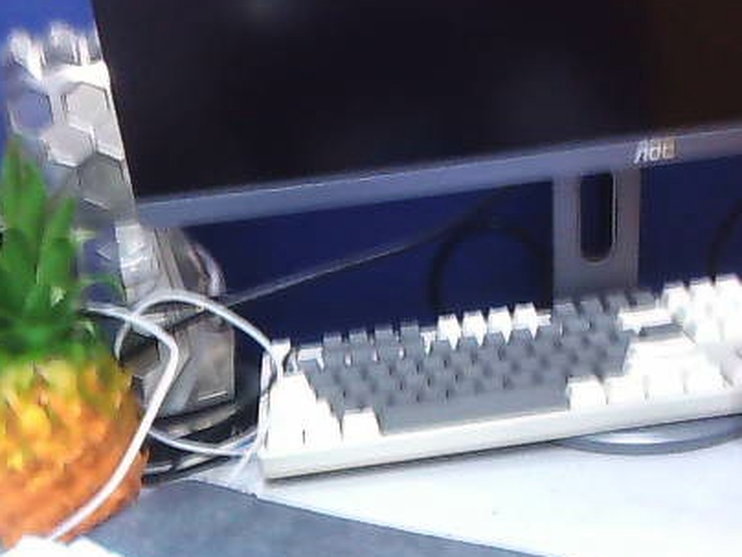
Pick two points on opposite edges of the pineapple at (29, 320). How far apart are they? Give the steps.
True size ≈ 19.6 cm
Edges: (3, 153), (61, 522)
Size in the image = sqrt((61 - 3)^2 + (522 - 153)^2) = 374 px
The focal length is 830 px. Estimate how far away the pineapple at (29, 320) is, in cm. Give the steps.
Depth = focal length * true size / size in the image = 830 * 19.6 / 374 = 43.5 cm
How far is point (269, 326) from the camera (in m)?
0.670
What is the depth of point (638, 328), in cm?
57.9
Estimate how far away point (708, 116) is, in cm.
49.4
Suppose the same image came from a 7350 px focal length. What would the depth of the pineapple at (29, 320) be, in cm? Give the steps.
Depth = focal length * true size / size in the image = 7350 * 19.6 / 374 = 385.2 cm
